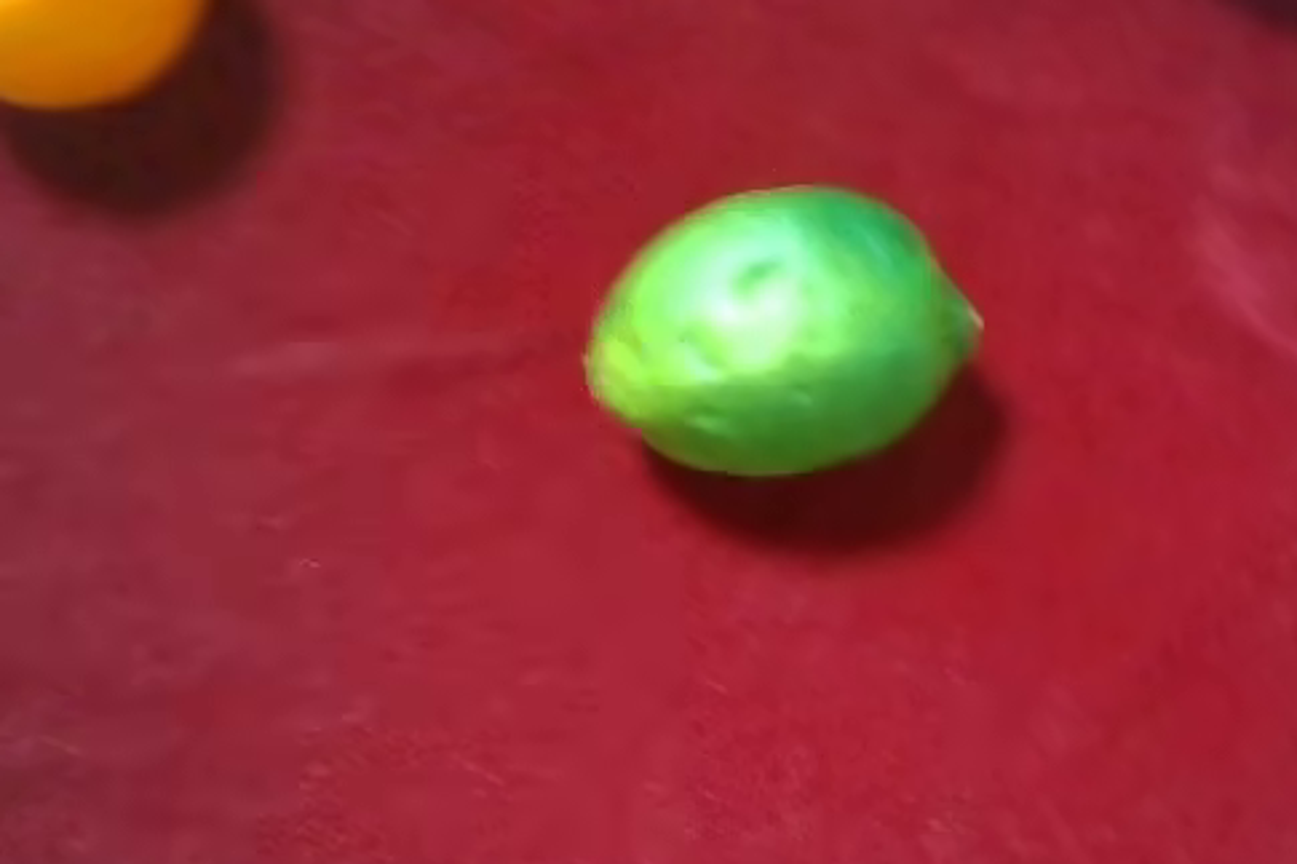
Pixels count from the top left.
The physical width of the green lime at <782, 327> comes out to 3.0 in.
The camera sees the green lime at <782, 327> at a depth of 14.0 in.
